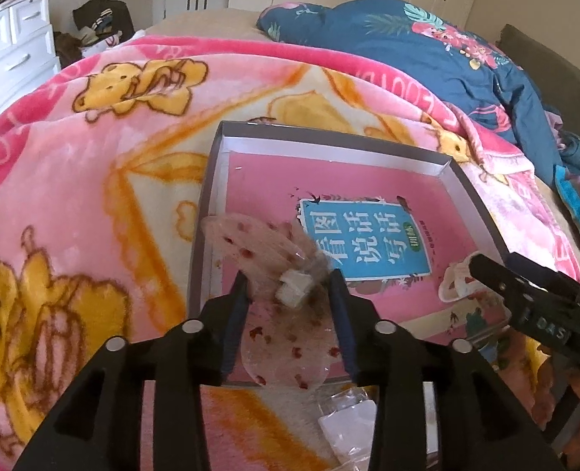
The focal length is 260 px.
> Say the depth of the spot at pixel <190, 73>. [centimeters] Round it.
34
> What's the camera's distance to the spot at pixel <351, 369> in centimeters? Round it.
7
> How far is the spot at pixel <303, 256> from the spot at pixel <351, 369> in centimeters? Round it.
7
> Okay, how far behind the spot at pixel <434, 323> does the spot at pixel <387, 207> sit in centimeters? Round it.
6
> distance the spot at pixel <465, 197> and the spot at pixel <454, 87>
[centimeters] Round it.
30
